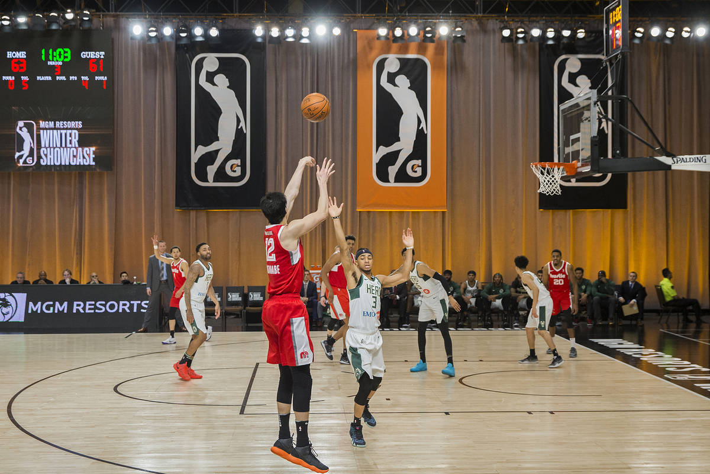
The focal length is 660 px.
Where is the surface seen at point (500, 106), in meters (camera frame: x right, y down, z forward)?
(3.86, -3.45, 17.53)

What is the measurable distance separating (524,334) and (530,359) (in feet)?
12.2

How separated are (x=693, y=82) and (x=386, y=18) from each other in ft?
27.8

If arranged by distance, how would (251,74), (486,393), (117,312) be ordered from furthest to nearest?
(251,74), (117,312), (486,393)

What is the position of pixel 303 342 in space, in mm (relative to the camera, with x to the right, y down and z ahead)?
(-373, 760, 4754)

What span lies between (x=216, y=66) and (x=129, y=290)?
6.20 m

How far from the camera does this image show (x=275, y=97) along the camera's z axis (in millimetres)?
17141

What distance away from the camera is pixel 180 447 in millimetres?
5504

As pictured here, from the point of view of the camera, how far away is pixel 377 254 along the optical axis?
1731cm

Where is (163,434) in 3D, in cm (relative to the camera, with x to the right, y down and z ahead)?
(-172, 177, 592)

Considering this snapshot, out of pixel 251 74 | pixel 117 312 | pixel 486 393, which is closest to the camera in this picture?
pixel 486 393

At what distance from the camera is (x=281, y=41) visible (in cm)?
1669

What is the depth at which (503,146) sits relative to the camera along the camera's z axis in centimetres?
1753

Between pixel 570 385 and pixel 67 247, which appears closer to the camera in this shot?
pixel 570 385

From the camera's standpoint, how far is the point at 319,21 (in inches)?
632

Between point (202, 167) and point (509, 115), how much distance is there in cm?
812

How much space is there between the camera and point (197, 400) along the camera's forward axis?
24.1 feet

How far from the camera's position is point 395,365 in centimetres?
959

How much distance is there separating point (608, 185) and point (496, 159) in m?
2.91

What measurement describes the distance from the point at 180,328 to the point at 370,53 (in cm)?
828

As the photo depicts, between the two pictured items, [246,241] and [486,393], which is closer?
[486,393]

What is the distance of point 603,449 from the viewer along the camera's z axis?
5.43m
